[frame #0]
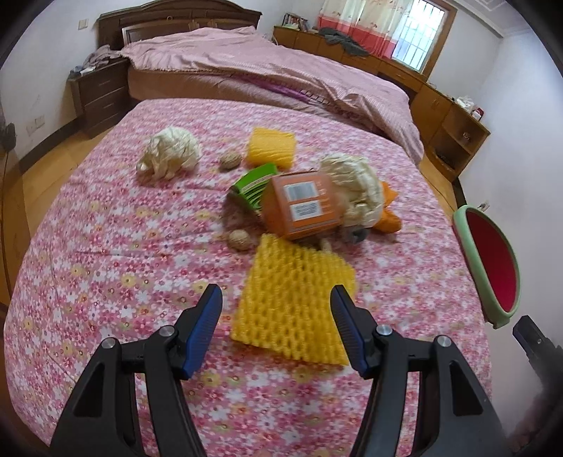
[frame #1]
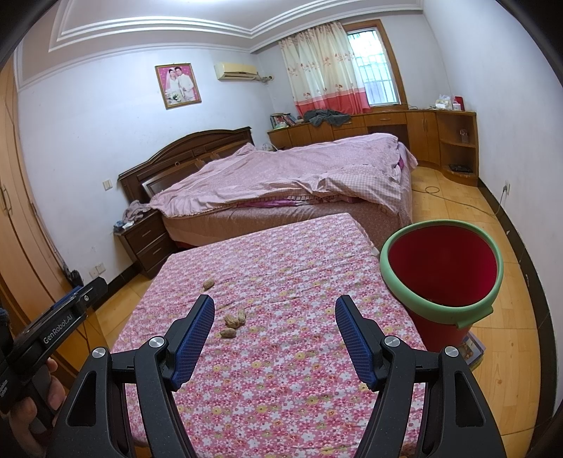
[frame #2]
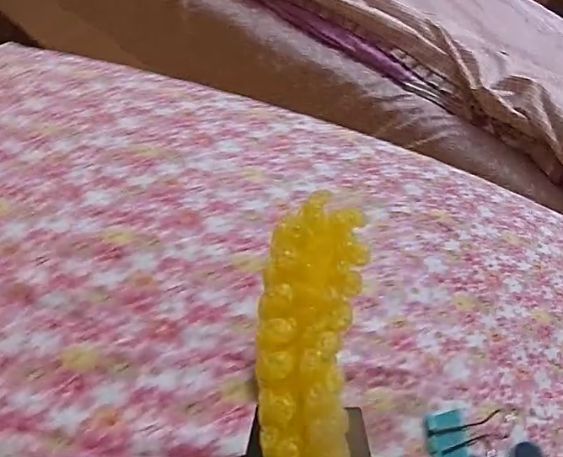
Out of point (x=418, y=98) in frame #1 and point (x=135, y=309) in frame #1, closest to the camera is point (x=135, y=309) in frame #1.
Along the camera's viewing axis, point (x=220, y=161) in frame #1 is 234.7 centimeters out.
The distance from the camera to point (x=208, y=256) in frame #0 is 16.4 centimeters.
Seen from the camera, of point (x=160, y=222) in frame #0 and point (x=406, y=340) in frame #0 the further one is point (x=160, y=222) in frame #0.
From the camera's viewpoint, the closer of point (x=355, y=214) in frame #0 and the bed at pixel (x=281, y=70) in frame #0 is point (x=355, y=214) in frame #0.
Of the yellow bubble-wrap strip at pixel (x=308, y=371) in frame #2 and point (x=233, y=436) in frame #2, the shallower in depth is the yellow bubble-wrap strip at pixel (x=308, y=371) in frame #2.
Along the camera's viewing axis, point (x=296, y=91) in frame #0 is 72.8 centimeters out.
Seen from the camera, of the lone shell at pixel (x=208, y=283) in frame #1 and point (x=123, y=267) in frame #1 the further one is point (x=123, y=267) in frame #1.
